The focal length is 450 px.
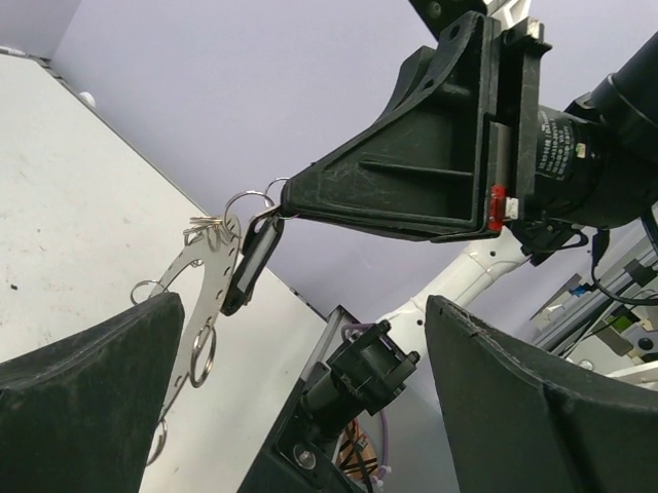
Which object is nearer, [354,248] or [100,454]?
[100,454]

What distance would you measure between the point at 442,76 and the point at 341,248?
62.8 cm

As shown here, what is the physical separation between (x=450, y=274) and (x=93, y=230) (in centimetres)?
43.6

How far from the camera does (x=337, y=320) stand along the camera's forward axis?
795 mm

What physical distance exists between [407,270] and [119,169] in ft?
1.674

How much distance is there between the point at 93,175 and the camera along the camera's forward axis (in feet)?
2.065

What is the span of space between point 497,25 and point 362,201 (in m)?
0.102

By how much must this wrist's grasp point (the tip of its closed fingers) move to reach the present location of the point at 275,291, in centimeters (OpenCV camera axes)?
(-8.1, 5.6, 59.2)

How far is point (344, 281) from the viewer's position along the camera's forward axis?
0.828 metres

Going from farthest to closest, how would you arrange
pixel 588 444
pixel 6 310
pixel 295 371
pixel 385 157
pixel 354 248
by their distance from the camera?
pixel 354 248
pixel 295 371
pixel 6 310
pixel 385 157
pixel 588 444

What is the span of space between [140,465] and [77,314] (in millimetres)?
372

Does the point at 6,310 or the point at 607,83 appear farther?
the point at 6,310

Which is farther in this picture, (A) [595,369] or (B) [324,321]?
(A) [595,369]

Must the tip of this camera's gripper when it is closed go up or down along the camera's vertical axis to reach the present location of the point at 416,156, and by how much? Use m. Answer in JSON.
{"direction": "up", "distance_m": 0.058}

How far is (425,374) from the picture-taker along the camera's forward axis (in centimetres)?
83.0

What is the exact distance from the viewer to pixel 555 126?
216 mm

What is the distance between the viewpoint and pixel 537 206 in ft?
0.765

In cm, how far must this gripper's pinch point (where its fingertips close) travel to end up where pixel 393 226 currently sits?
6.0

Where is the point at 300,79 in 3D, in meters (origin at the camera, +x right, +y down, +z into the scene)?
(-0.049, -0.287, 0.766)

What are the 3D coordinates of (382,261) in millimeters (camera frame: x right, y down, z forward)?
(97, 27, 807)

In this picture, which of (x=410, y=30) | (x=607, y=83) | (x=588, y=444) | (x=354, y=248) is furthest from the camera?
(x=354, y=248)

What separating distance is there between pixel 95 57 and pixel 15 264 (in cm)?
57.7

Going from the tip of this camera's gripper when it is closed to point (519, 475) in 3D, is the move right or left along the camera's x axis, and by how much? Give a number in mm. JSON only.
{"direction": "right", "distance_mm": 43}

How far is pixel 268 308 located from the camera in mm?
685

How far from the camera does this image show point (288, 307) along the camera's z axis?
72.6 cm

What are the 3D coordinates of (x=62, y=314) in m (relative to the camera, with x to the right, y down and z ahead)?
(-0.256, 0.066, 0.416)

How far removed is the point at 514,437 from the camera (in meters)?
0.082
